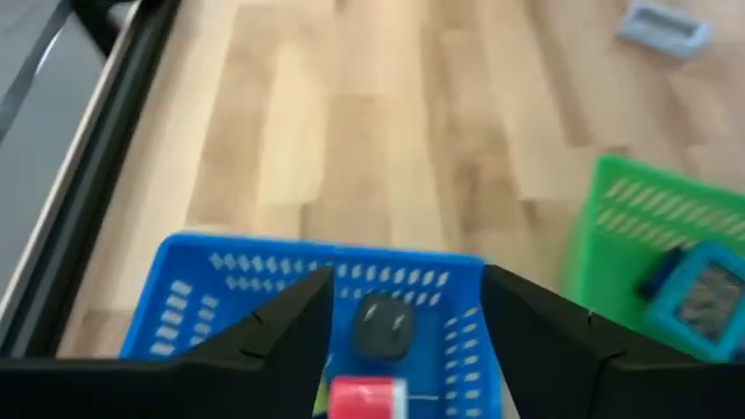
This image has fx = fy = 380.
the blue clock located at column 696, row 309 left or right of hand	Right.
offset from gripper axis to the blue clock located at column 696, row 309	150mm right / 53mm down.
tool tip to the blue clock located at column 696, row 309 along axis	63mm.
